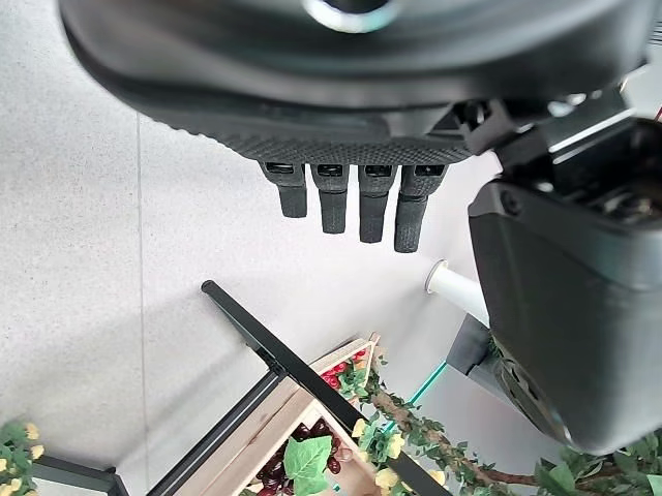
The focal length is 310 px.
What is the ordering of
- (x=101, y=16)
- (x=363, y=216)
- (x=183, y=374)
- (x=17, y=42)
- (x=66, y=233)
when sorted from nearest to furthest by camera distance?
(x=101, y=16), (x=363, y=216), (x=17, y=42), (x=66, y=233), (x=183, y=374)

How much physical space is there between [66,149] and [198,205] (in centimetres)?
20.9

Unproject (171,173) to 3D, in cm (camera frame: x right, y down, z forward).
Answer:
(-30.6, -15.0, 55.1)

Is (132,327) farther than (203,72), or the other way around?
(132,327)

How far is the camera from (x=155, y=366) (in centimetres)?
70.7

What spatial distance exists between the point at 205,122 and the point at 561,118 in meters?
0.062

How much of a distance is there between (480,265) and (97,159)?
57.5cm

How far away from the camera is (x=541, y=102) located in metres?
0.050

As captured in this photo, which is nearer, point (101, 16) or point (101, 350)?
point (101, 16)

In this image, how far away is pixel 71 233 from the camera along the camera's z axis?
48.4 cm

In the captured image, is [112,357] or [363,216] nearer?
[363,216]

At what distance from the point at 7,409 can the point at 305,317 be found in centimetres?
71.7

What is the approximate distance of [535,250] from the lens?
0.062 metres

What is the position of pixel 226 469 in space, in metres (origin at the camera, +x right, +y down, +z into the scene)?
(-0.167, 0.291, 0.436)

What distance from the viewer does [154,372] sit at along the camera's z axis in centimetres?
71.2

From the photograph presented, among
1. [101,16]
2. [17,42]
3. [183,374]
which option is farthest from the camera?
[183,374]

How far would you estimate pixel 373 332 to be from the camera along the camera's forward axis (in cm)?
164.5

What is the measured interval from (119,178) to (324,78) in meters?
0.581

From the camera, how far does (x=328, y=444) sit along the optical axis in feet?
1.428

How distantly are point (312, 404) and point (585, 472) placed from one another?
1.300 m

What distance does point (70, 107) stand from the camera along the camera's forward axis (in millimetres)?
419

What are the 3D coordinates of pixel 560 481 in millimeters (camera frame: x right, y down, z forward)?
(749, 782, 1106)

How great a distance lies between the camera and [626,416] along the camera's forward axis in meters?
0.062
